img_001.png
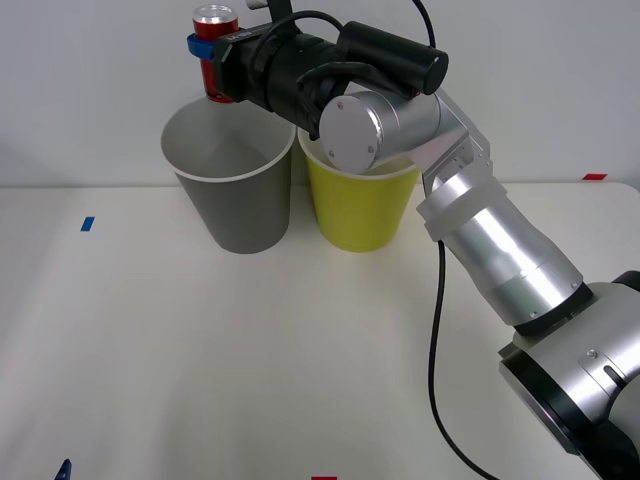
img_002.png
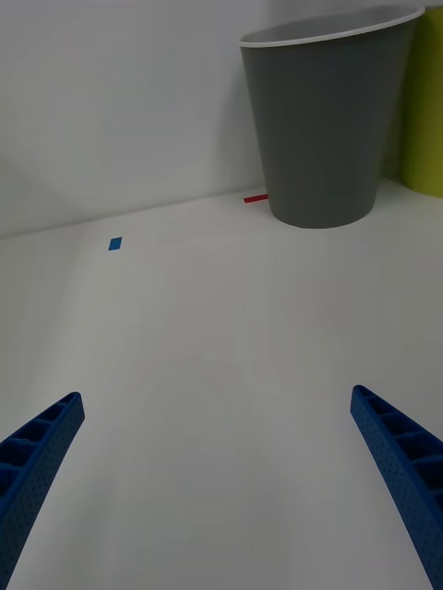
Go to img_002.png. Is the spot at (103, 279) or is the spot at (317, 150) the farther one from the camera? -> the spot at (103, 279)
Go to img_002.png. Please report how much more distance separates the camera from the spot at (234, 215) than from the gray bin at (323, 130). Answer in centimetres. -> 17.6 centimeters
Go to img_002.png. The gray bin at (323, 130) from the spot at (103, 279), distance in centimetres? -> 33.8 centimeters
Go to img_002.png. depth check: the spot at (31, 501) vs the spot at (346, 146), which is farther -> the spot at (346, 146)
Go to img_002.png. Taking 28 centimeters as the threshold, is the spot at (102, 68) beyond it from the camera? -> yes
